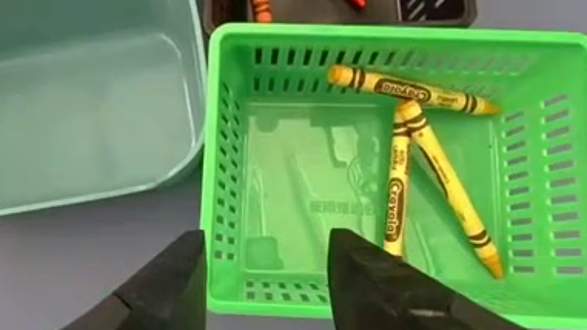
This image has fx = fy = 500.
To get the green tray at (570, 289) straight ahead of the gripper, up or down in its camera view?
down
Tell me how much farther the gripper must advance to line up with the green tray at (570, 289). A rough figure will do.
7 centimeters
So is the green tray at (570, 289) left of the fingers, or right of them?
right
